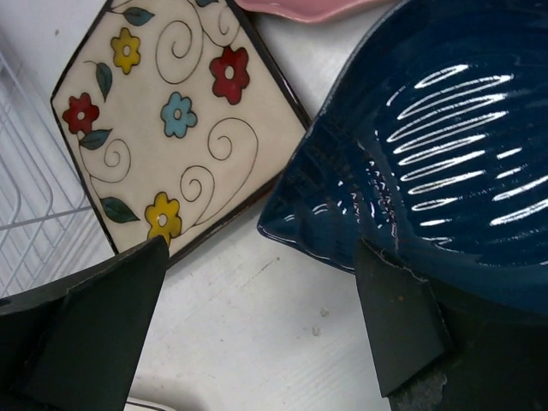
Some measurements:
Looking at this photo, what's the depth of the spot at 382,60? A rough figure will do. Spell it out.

seventeen centimetres

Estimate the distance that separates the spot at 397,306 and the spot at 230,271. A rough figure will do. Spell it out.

seventeen centimetres

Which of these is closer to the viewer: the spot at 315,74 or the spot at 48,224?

the spot at 315,74

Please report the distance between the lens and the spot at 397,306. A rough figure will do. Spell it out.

ten centimetres

